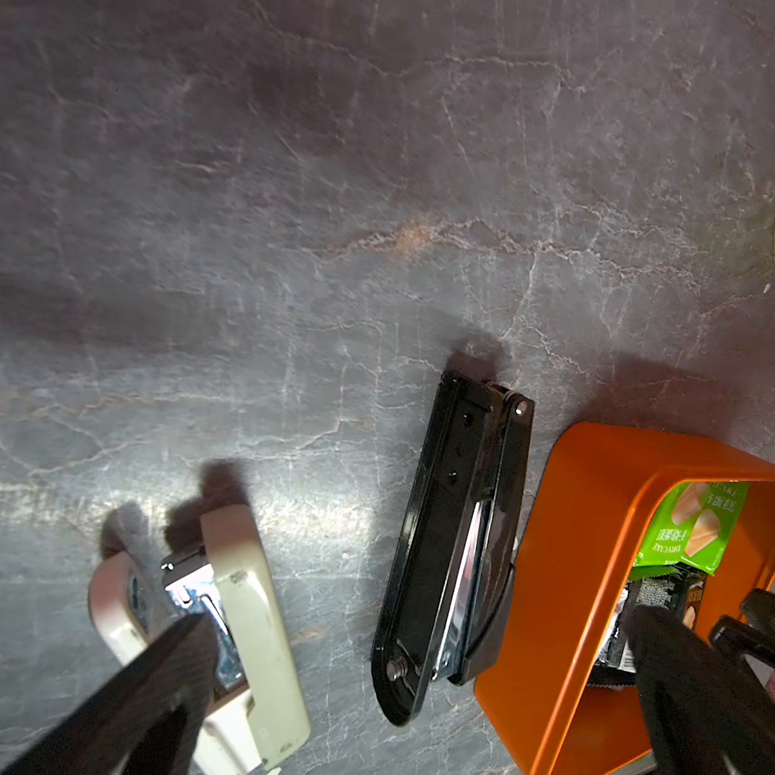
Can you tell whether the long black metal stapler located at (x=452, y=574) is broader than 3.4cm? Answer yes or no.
yes

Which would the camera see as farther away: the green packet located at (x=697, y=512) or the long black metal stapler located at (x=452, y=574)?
green packet

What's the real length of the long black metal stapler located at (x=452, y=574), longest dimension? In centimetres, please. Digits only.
13.5

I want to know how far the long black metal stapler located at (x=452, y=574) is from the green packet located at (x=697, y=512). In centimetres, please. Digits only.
18.4

